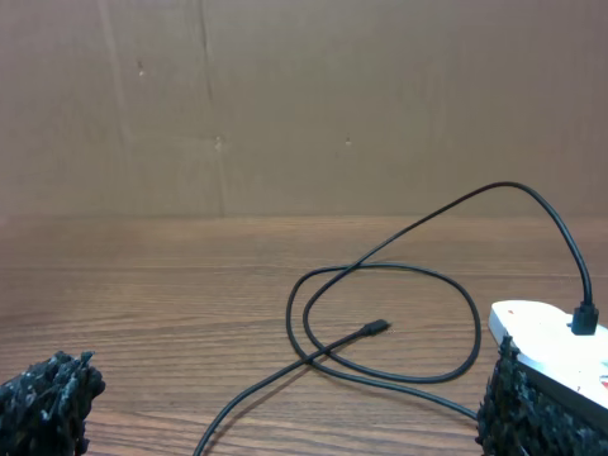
How far off is the spot at (138,60) from whoever took this picture in cm? No need to be exact. Tell me briefly. Answer: Its depth is about 57 cm.
Can you tell me which is farther away, the spot at (188,61) or the spot at (14,345)? Tell me briefly. Answer: The spot at (188,61) lies farther out.
What's the camera's distance to the spot at (580,72) in cm? No need to be exact. Tell me briefly. Answer: Roughly 53 cm.
What depth would a depth sensor at the camera report for the spot at (559,120) in cm? No need to be exact. Tell me briefly. Answer: That's 56 cm.
Tell me the distance from the viewpoint to the spot at (175,226). Measure in cm. No need to be exact. Tell me briefly. Answer: That's 63 cm.
What's the z-distance of the spot at (283,82) from the camera in cm? No need to be exact. Tell me briefly. Answer: 57 cm, roughly.
